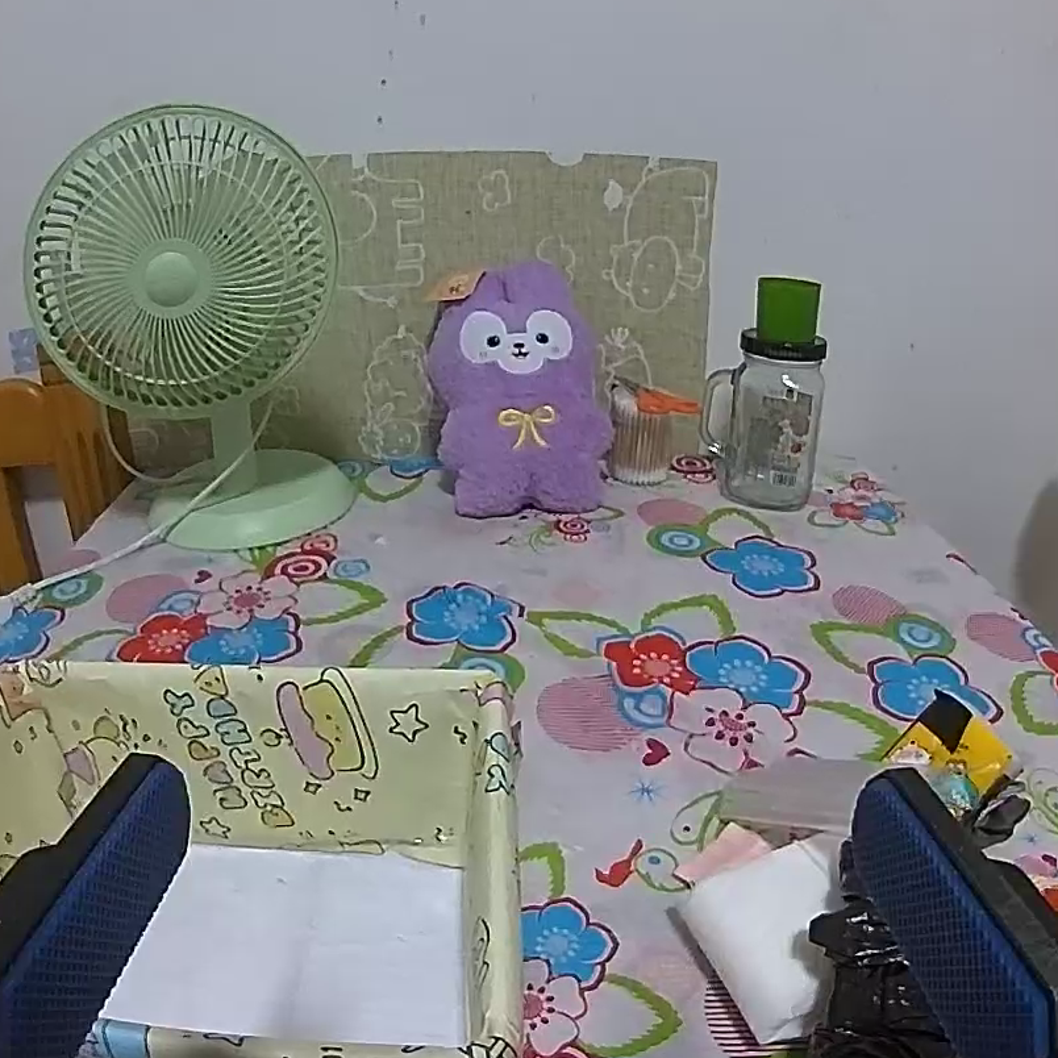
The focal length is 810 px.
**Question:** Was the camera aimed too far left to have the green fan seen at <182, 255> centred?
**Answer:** No

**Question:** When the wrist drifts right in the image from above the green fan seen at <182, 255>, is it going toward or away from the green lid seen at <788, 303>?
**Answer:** Toward

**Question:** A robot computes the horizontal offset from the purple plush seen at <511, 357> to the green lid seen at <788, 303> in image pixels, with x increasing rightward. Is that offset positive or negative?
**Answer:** Positive

